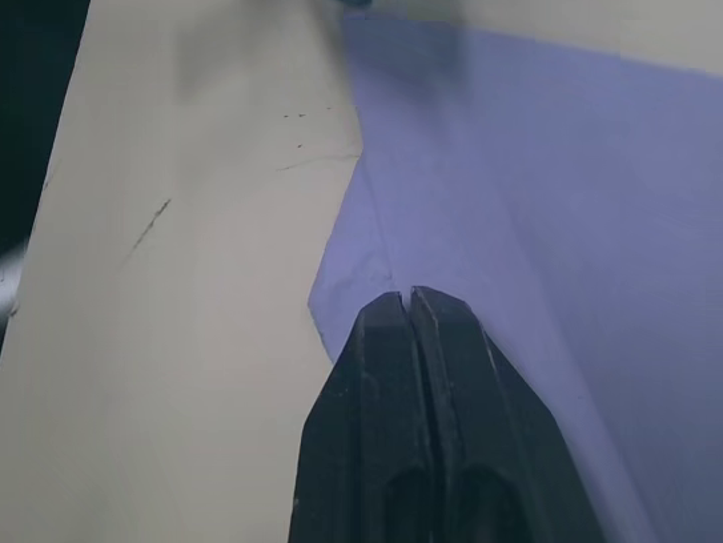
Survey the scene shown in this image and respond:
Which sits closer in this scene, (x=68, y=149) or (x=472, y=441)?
(x=472, y=441)

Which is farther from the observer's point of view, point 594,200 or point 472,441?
point 594,200

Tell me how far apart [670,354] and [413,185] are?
0.195 feet

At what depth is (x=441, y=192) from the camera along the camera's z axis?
11.3cm

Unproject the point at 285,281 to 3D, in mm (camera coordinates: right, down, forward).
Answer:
(-17, 2, 114)

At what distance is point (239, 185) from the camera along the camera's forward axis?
0.13 metres

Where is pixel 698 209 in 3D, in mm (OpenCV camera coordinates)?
(63, -12, 96)

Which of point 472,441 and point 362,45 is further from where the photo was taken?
point 362,45

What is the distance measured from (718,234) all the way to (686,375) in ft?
0.09

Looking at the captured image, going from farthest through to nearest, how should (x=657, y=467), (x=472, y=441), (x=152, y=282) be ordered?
(x=152, y=282), (x=657, y=467), (x=472, y=441)

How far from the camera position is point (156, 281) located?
0.12 m

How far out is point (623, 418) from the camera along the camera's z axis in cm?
8.4

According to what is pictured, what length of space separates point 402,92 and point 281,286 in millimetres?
56

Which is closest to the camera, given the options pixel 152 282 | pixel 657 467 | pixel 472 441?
pixel 472 441

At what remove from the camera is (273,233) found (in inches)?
4.76

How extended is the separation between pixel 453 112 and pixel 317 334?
60mm

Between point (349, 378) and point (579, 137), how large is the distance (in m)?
0.08

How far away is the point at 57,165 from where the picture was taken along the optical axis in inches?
6.16

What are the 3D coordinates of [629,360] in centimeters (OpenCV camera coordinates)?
(4.5, 1.5, 8.7)

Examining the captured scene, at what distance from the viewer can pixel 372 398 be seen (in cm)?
6.6

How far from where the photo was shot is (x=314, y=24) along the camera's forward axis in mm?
146

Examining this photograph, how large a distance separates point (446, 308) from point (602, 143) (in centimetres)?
5.5

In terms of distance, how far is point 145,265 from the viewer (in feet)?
0.42
